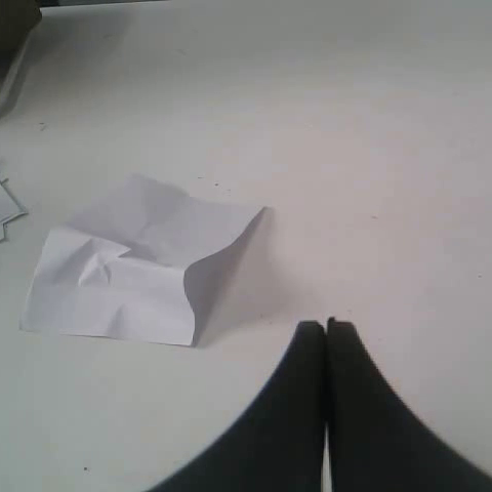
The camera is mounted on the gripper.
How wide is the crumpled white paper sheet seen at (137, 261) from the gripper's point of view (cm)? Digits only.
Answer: 11
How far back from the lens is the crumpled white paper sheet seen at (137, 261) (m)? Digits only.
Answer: 0.29
